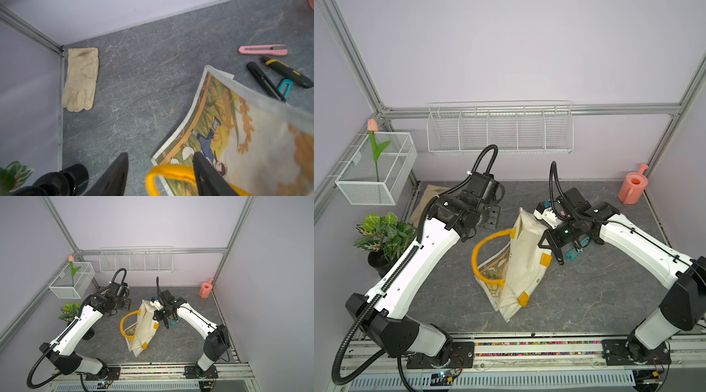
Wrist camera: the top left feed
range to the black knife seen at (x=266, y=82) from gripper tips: 0.433 meters.
